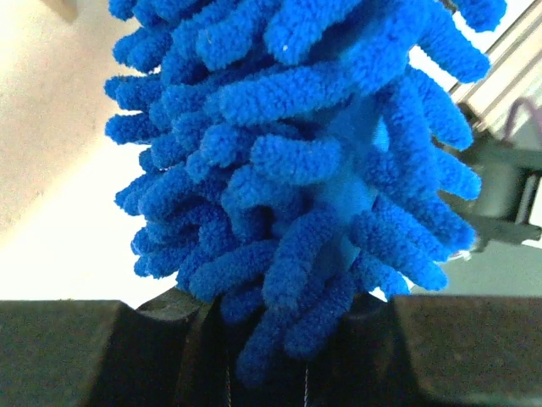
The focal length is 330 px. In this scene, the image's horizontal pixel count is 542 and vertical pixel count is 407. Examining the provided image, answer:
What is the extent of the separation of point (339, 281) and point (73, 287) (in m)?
0.351

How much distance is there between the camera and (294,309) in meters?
0.069

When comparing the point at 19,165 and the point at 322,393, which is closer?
the point at 322,393

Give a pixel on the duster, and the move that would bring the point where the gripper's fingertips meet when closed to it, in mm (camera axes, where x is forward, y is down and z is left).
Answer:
[322, 170], offset (-82, -25, -12)

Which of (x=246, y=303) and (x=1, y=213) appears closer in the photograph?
(x=246, y=303)

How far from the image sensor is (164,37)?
89 millimetres

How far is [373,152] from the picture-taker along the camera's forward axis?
0.241 feet

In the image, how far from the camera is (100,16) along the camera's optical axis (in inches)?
12.27

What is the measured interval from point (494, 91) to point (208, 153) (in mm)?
426

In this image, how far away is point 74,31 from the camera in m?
0.310

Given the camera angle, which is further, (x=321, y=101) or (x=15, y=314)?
(x=321, y=101)

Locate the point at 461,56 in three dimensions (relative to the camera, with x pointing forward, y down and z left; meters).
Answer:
(0.070, -0.031, -0.040)

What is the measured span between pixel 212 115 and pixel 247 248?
31 mm

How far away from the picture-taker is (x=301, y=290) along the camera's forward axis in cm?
6.9

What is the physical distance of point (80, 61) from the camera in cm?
31.4

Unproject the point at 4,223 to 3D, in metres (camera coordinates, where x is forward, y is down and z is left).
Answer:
(0.324, 0.020, 0.263)

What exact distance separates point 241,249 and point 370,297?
0.033 m

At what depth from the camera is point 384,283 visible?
83 mm
